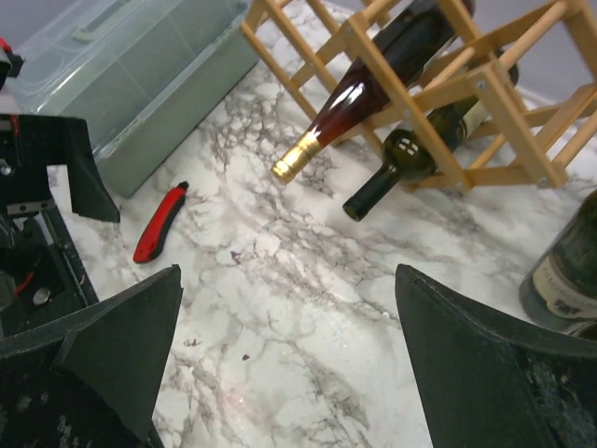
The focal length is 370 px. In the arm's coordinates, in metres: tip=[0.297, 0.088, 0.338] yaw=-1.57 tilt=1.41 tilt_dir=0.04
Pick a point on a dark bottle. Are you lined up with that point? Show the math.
Dark bottle: pixel (558, 289)
Where the gripper would land if lowered straight down: (359, 383)
Error right in the picture ~ 0.196 m
Error up in the picture ~ 0.059 m
Picture right, in the arm's axes = (cos(yaw), sin(yaw)) = (cos(-1.57), sin(-1.57)) = (0.001, -1.000)
Picture up, in the arm's axes = (-sin(yaw), cos(yaw)) = (1.000, 0.001)
Move = error right * picture right + error up * picture up = 0.196 * (0.001, -1.000) + 0.059 * (1.000, 0.001) = (0.059, -0.196) m
Target = tip + move = (0.297, 0.088) + (0.059, -0.196) = (0.356, -0.108) m
Length of the move = sqrt(0.059**2 + (-0.196)**2) = 0.205 m
Lined up (within 0.02 m)? 0.205 >= 0.02, so no
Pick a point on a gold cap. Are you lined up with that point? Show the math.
Gold cap: pixel (308, 147)
Where the gripper would land if lowered straight down: (359, 383)
Error right in the picture ~ -0.026 m
Error up in the picture ~ 0.238 m
Picture right, in the arm's axes = (cos(yaw), sin(yaw)) = (cos(-1.57), sin(-1.57)) = (0.001, -1.000)
Picture up, in the arm's axes = (-sin(yaw), cos(yaw)) = (1.000, 0.001)
Move = error right * picture right + error up * picture up = -0.026 * (0.001, -1.000) + 0.238 * (1.000, 0.001) = (0.238, 0.026) m
Target = tip + move = (0.297, 0.088) + (0.238, 0.026) = (0.535, 0.114) m
Length of the move = sqrt(0.238**2 + 0.026**2) = 0.239 m
Lined up (within 0.02 m)? 0.239 >= 0.02, so no
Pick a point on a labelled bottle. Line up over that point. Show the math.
Labelled bottle: pixel (422, 32)
Where the gripper would land if lowered straight down: (359, 383)
Error right in the picture ~ 0.122 m
Error up in the picture ~ 0.361 m
Picture right, in the arm's axes = (cos(yaw), sin(yaw)) = (cos(-1.57), sin(-1.57)) = (0.001, -1.000)
Picture up, in the arm's axes = (-sin(yaw), cos(yaw)) = (1.000, 0.001)
Move = error right * picture right + error up * picture up = 0.122 * (0.001, -1.000) + 0.361 * (1.000, 0.001) = (0.361, -0.122) m
Target = tip + move = (0.297, 0.088) + (0.361, -0.122) = (0.658, -0.034) m
Length of the move = sqrt(0.361**2 + (-0.122)**2) = 0.381 m
Lined up already (within 0.02 m)? 0.381 >= 0.02, so no
